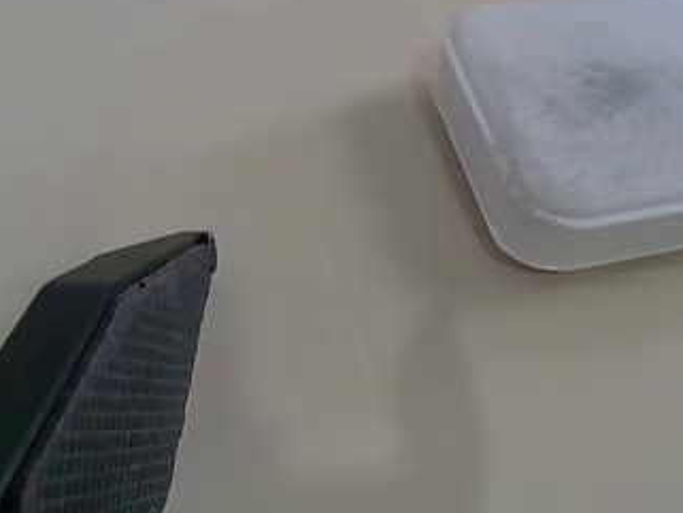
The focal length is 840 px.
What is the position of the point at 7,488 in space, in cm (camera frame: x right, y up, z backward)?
(-2.3, -1.6, -6.1)

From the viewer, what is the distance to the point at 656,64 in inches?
8.71

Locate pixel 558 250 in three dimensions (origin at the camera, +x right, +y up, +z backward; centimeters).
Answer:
(5.4, 0.2, -20.4)

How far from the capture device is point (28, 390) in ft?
0.224

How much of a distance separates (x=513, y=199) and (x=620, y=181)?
2.6 centimetres

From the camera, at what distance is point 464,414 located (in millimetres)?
201

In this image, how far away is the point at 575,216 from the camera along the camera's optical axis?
19.5 cm

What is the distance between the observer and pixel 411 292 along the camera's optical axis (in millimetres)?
223

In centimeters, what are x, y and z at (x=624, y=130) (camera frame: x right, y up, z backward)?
(7.2, 3.2, -20.7)

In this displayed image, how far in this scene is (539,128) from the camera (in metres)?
0.208

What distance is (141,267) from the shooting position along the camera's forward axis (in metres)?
0.085

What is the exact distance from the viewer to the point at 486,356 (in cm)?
21.0

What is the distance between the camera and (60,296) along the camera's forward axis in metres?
0.079
